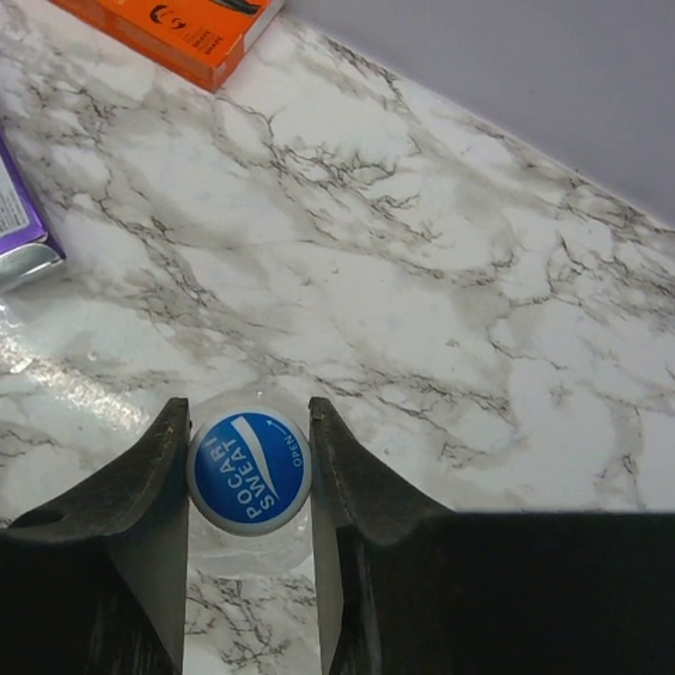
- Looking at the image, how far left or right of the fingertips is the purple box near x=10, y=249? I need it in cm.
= left 14.3
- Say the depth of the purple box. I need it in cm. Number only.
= 30.9
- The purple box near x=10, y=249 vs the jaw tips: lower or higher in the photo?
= higher
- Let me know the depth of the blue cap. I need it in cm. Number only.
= 11.7
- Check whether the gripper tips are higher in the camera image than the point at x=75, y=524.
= yes
